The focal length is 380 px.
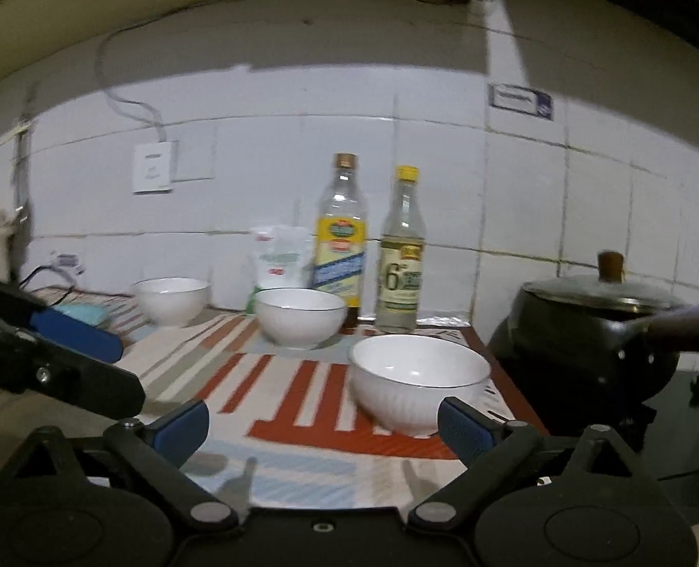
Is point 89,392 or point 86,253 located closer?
point 89,392

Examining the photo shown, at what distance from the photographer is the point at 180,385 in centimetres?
33.4

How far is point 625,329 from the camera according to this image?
31.9 cm

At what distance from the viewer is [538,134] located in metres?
0.554

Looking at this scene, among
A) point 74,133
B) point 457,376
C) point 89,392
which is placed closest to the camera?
point 89,392

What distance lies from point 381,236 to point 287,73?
0.321 meters

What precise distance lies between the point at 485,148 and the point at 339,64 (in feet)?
0.897

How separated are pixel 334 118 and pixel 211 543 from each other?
2.016 feet

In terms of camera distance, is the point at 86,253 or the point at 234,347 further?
the point at 86,253

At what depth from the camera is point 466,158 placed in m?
0.573

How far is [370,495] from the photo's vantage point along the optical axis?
21.2 centimetres

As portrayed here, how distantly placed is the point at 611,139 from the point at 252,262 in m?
0.692

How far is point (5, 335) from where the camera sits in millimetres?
81

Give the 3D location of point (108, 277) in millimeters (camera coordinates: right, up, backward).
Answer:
(-478, 21, -650)

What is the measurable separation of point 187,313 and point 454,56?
588 mm

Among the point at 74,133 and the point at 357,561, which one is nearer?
the point at 357,561

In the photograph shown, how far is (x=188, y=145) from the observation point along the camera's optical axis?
1.960 ft

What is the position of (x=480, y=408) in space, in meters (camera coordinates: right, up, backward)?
(0.128, -0.118, -0.338)

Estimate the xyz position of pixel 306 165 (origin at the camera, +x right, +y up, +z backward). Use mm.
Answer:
(-67, 191, -594)

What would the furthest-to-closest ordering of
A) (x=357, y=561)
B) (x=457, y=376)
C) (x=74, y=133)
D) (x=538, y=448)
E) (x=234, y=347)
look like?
(x=74, y=133) → (x=234, y=347) → (x=457, y=376) → (x=538, y=448) → (x=357, y=561)

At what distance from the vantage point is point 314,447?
0.261 m

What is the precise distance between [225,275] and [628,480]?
0.643 metres

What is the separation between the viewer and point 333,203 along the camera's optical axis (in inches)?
21.64
